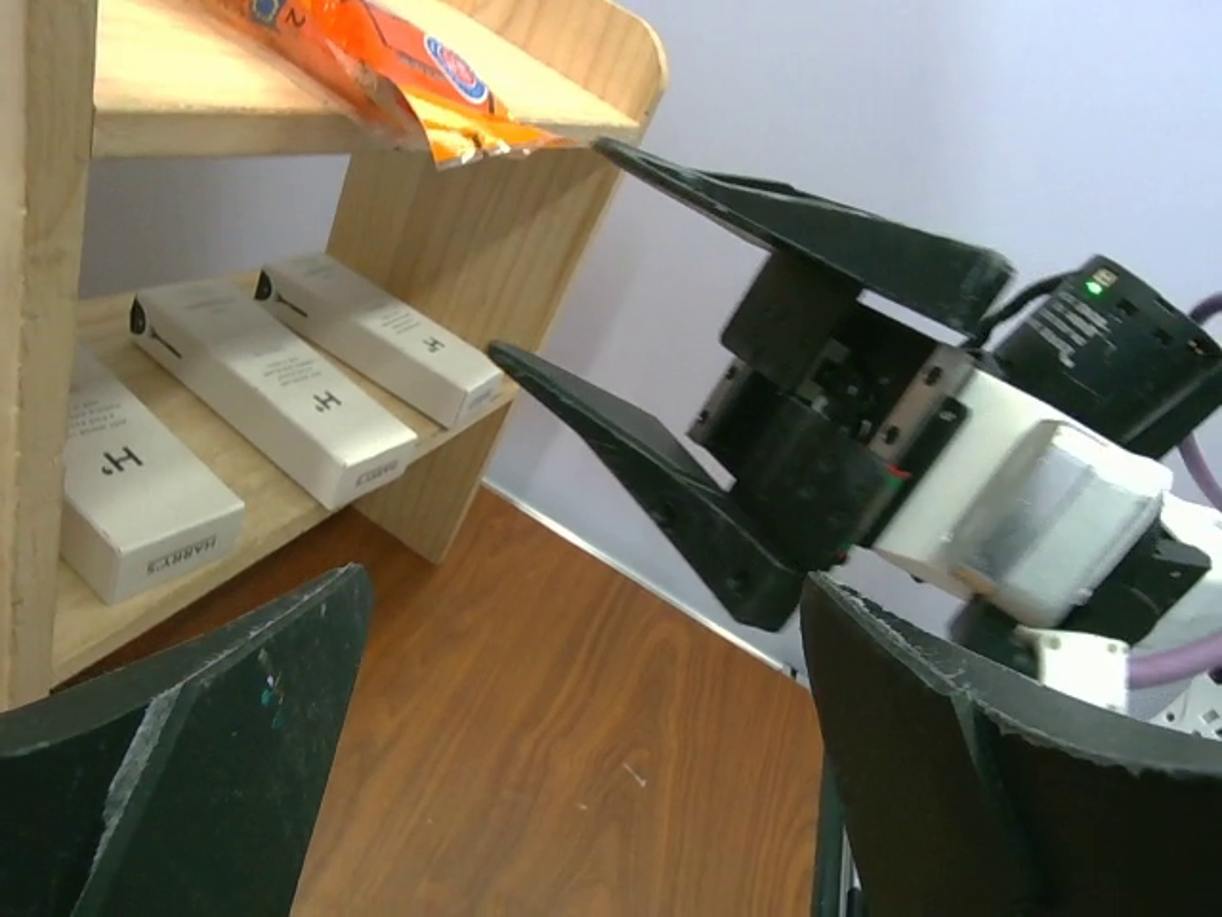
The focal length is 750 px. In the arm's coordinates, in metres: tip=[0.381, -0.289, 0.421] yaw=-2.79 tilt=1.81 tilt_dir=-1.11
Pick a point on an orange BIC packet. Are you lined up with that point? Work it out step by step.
Orange BIC packet: at (405, 85)
Spot straight below the gripper: below the picture
Gap right in the picture: about -0.078 m
Gap up in the picture: about 0.120 m
Picture right, in the arm's axes = (cos(yaw), sin(yaw)) = (cos(-2.79), sin(-2.79)) = (-0.939, -0.344)
Picture up, in the arm's axes = (-sin(yaw), cos(yaw)) = (0.344, -0.939)
Move = gap right * picture right + gap up * picture up = -0.078 * (-0.939, -0.344) + 0.120 * (0.344, -0.939) = (0.115, -0.086) m
New position = tip + move = (0.381, -0.289) + (0.115, -0.086) = (0.496, -0.375) m
Distance to move = sqrt(0.115^2 + (-0.086)^2) = 0.144 m
Lined up (within 0.02 m)? 0.144 >= 0.02, so no
